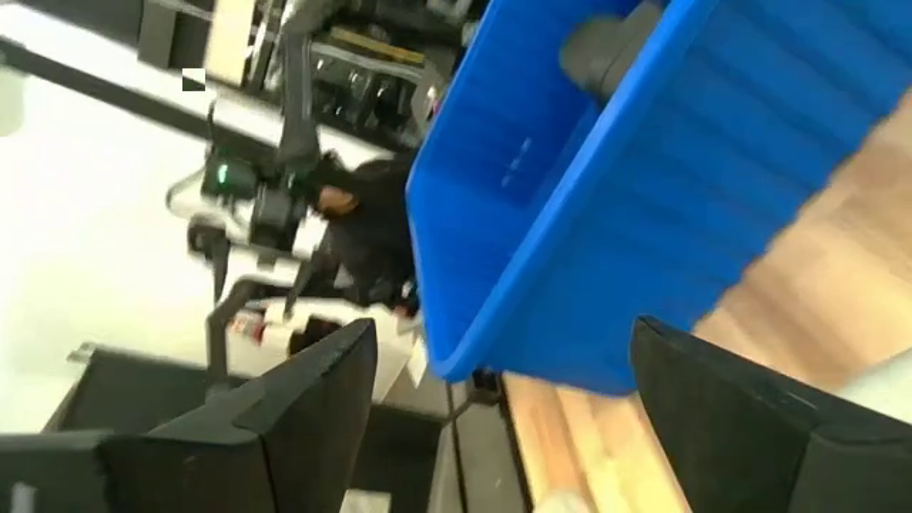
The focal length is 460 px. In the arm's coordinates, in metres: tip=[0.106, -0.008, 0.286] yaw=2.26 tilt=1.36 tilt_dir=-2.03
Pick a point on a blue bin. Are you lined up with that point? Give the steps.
Blue bin: pixel (572, 200)
Going straight down, the gripper lands: right of the image
Error right in the image: about -0.060 m
Error up in the image: about 0.165 m
Image right, in the arm's axes = (cos(yaw), sin(yaw)) = (cos(2.26), sin(2.26)) = (-0.636, 0.772)
Image up, in the arm's axes = (-sin(yaw), cos(yaw)) = (-0.772, -0.636)
Move = error right * image right + error up * image up = -0.060 * (-0.636, 0.772) + 0.165 * (-0.772, -0.636) = (-0.089, -0.151) m
Target = tip + move = (0.106, -0.008) + (-0.089, -0.151) = (0.017, -0.159) m
Length of the move = sqrt((-0.089)^2 + (-0.151)^2) = 0.175 m
Lined up (within 0.02 m)? 0.175 >= 0.02, so no
